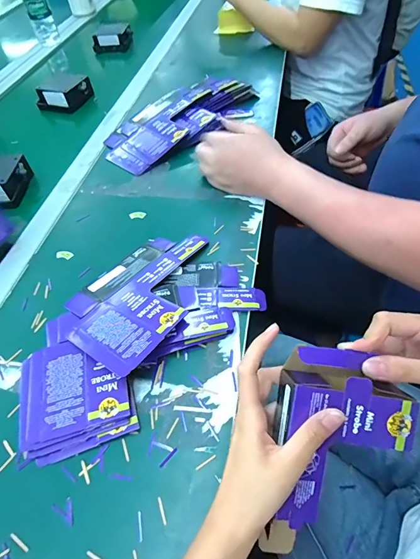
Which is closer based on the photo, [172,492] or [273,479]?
[273,479]

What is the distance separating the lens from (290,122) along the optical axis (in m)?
0.997

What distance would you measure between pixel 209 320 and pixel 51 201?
339mm

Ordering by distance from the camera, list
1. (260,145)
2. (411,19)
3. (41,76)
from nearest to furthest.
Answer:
(260,145), (41,76), (411,19)

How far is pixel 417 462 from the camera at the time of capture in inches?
16.29

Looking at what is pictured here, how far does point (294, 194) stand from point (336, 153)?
0.222 metres

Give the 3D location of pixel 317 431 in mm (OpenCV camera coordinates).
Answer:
(76, 107, 255)

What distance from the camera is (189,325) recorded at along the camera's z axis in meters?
0.383

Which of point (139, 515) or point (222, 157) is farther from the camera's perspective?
point (222, 157)

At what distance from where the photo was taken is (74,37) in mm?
1075

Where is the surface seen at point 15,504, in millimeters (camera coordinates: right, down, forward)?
(-165, 190, 305)

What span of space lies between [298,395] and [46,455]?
0.228 metres

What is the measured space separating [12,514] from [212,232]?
36.7 centimetres

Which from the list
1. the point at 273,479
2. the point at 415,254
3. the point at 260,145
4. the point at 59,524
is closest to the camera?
the point at 273,479

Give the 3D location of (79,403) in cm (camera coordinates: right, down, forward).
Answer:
(-12.3, 11.7, 34.0)

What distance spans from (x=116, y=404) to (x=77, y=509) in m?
0.085

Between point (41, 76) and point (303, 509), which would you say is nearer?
point (303, 509)

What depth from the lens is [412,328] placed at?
10.85 inches

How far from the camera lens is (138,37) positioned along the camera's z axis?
1421 mm

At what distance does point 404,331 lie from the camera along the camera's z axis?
0.276m

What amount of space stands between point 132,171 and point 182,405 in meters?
0.393

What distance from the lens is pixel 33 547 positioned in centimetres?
28.5

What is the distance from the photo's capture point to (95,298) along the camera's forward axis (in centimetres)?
41.0
